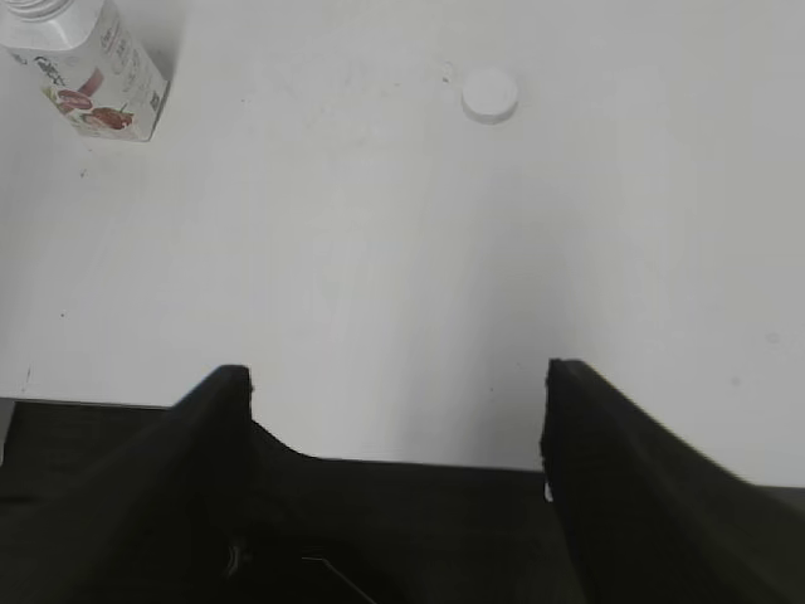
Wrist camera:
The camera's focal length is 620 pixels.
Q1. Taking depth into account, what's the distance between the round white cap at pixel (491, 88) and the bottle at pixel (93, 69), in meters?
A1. About 0.263 meters.

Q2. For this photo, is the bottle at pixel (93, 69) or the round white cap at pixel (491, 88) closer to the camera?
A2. The bottle, by the look of it.

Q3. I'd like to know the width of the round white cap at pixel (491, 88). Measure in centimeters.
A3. I'd estimate 3.9 centimeters.

